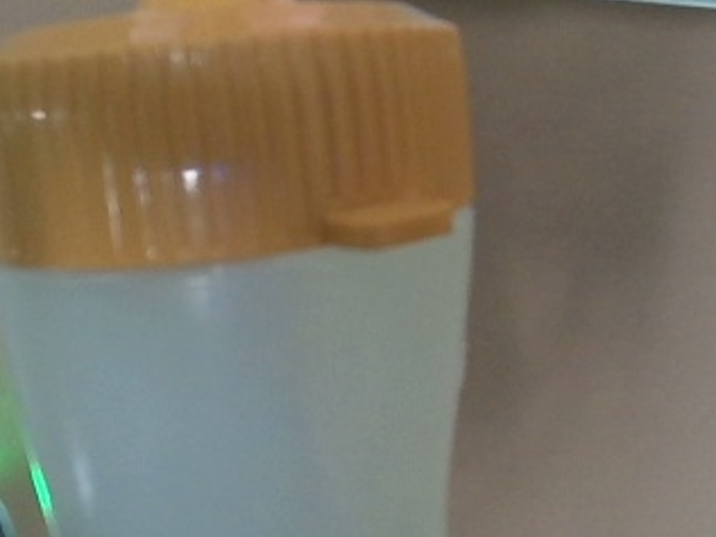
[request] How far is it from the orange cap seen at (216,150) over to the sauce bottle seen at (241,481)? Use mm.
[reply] 32
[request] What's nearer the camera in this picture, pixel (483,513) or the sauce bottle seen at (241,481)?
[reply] sauce bottle seen at (241,481)
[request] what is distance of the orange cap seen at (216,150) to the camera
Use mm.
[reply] 81
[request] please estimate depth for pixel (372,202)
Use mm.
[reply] 83
